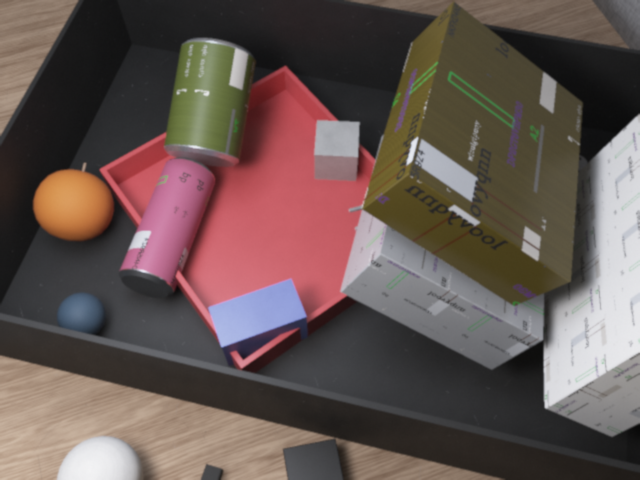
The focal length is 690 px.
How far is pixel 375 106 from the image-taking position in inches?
30.81

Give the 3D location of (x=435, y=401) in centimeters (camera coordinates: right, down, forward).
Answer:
(10.4, 14.5, 62.1)

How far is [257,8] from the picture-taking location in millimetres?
731

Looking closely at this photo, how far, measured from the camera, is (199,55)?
652 mm

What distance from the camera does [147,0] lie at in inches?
29.92

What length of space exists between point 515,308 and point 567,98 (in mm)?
199

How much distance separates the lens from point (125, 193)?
72.5 centimetres

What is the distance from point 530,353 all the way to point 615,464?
0.169m

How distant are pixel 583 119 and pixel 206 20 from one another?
1.405 ft

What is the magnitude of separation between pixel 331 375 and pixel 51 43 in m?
0.532

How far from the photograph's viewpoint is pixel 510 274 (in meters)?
0.517

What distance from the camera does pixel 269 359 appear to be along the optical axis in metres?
0.631

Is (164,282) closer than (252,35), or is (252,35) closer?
(164,282)

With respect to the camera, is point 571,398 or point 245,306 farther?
point 245,306

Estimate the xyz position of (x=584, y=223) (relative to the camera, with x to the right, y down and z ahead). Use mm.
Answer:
(226, -14, 591)

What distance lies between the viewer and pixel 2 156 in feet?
2.037

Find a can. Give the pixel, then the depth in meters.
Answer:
[167, 228], 0.645 meters

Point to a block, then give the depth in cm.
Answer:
[258, 319], 60.2 cm
